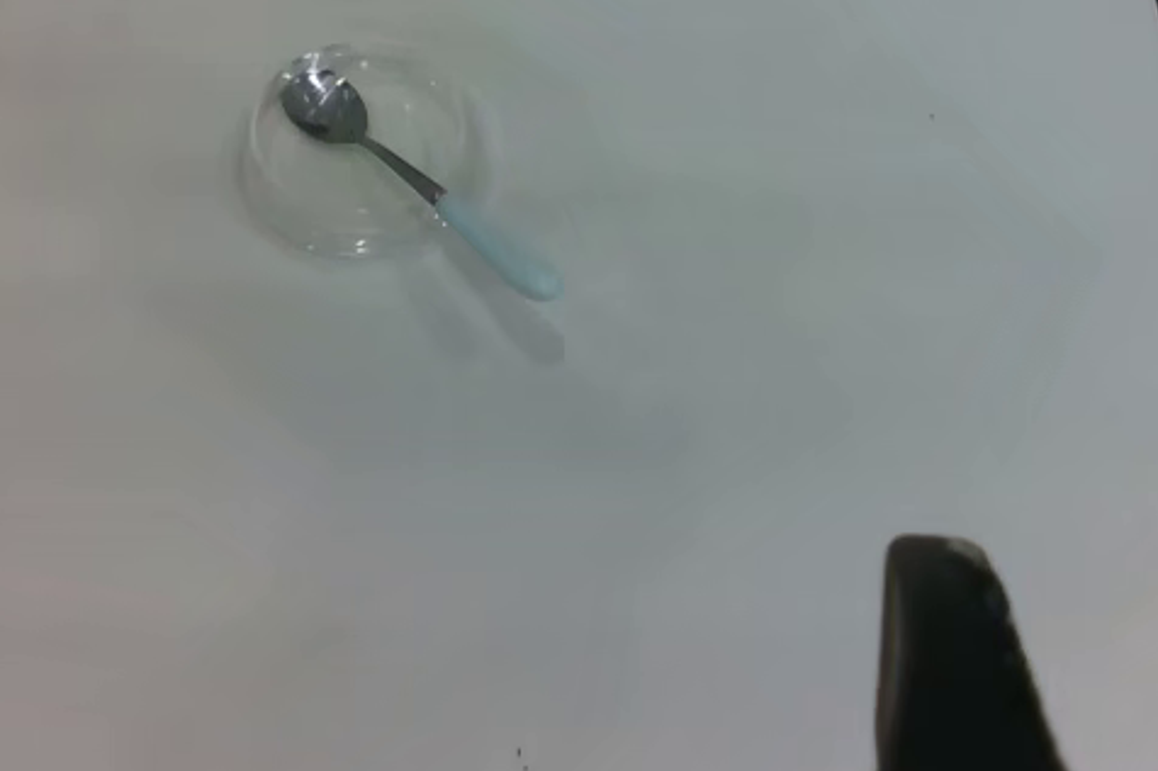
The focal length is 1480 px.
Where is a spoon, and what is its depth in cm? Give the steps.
Location: (327, 105)
Endpoints: (291, 81), (560, 283)
Apparent span = √((560 - 291)² + (283 - 81)²) = 336 px
True span ≈ 12.4 cm
Depth = focal length × true span / apparent span = 1480 × 12.4 / 336 = 54.6 cm
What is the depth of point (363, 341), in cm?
49.8
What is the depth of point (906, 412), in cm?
50.5
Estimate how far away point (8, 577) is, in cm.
44.8
